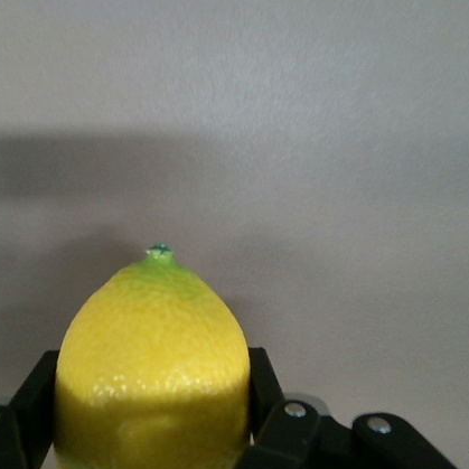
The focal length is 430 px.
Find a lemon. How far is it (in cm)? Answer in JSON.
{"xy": [152, 378], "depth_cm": 11.0}
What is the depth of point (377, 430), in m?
0.102
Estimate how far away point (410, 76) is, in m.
0.196
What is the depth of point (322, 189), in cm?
20.2
